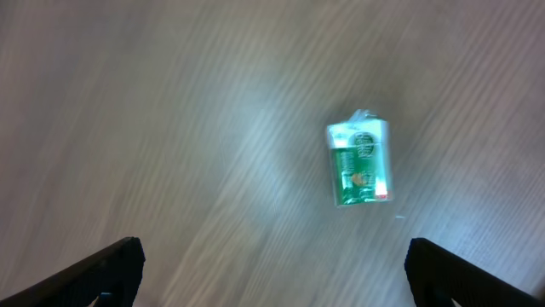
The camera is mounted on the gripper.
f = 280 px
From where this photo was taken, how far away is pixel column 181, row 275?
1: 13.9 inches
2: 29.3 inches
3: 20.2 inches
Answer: 1
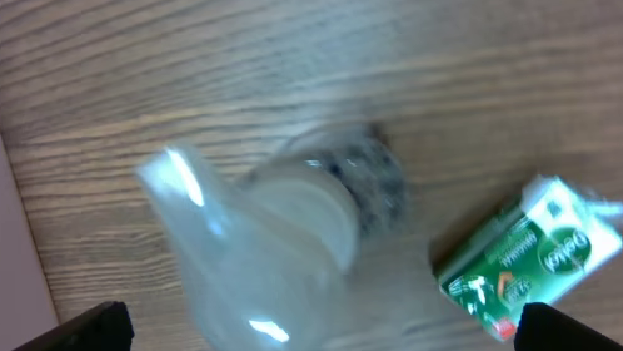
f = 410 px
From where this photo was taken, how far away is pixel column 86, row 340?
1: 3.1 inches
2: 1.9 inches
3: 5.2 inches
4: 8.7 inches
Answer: 1
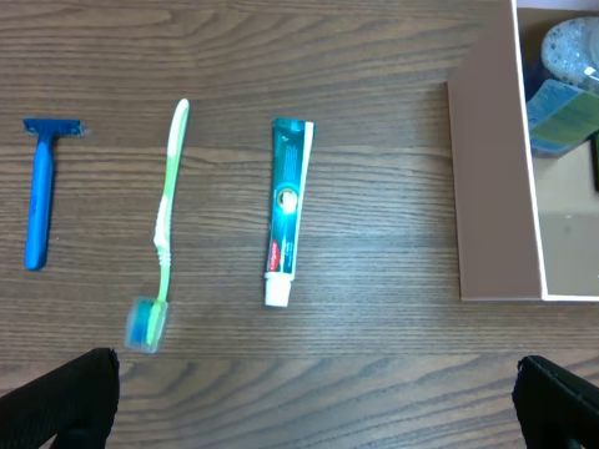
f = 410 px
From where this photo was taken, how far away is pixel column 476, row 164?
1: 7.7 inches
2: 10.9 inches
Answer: 2
